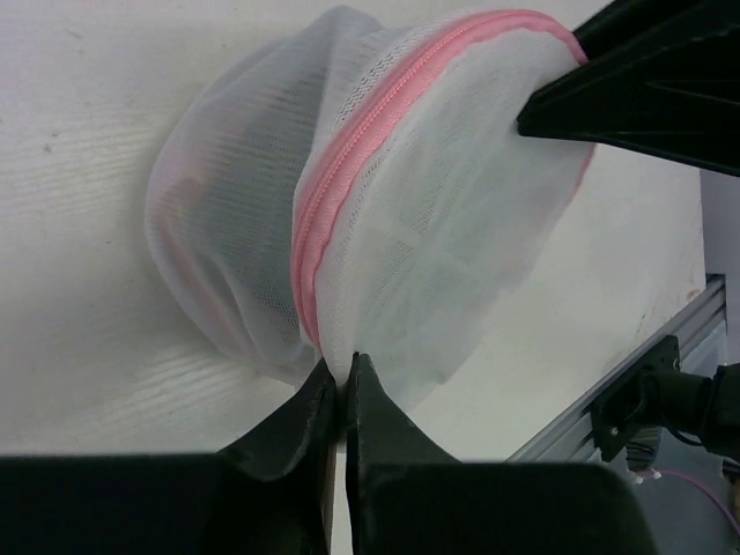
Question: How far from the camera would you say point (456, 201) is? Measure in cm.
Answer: Maybe 15.1 centimetres.

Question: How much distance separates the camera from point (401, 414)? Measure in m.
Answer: I'd estimate 0.092 metres.

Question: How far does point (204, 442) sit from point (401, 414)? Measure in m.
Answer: About 0.172 metres, straight-line.

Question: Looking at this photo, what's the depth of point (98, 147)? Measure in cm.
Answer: The camera is 19.3 centimetres from point (98, 147).

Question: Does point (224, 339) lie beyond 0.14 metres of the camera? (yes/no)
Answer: yes

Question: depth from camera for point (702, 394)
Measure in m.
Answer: 0.439 metres, roughly.

